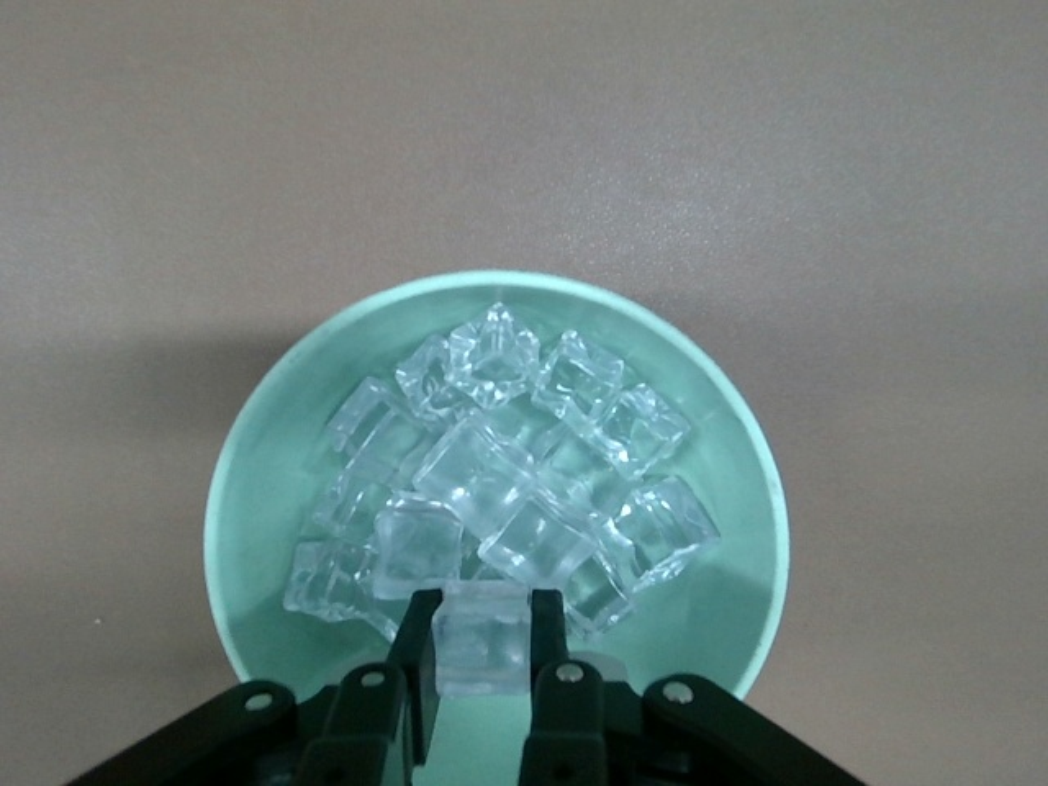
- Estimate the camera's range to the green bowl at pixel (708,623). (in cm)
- 16 centimetres
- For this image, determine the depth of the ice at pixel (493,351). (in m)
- 0.16 metres
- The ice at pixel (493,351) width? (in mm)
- 24 millimetres
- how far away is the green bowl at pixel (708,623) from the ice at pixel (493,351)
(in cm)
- 9 centimetres
